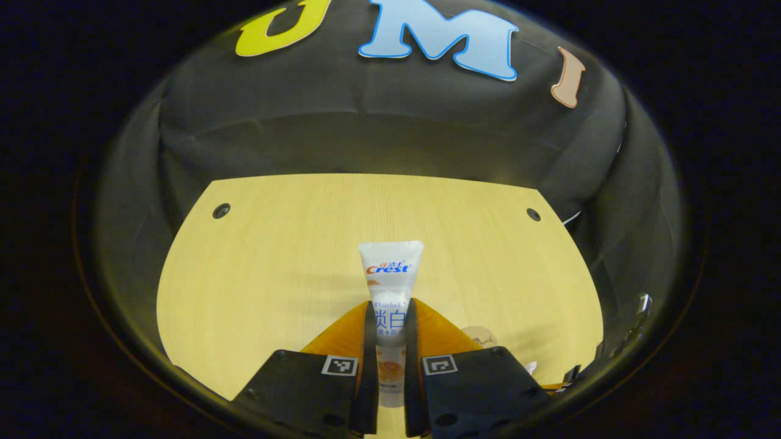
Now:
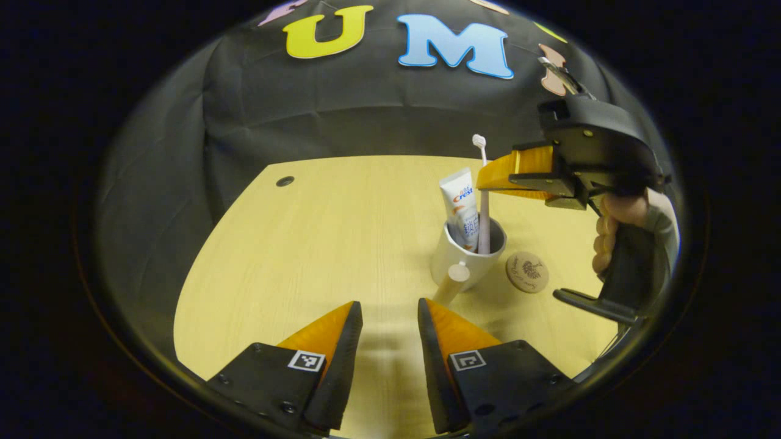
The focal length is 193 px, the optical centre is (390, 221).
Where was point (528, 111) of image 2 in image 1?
[524, 125]
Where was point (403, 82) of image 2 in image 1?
[361, 79]
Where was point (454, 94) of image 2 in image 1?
[429, 97]
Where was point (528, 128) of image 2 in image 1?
[519, 147]
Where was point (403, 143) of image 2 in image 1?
[355, 157]
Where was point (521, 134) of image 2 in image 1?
[508, 154]
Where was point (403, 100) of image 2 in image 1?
[359, 105]
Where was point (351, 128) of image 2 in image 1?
[296, 139]
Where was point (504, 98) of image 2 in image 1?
[497, 106]
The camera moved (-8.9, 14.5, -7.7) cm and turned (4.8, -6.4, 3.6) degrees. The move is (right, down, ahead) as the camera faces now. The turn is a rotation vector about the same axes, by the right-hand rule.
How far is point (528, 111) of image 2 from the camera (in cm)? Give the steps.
In image 1: (524, 125)
Lens distortion: too large to triangulate
Depth ≈ 43.3 cm
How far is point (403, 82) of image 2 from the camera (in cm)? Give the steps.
In image 1: (361, 79)
Lens distortion: too large to triangulate
Depth ≈ 43.8 cm
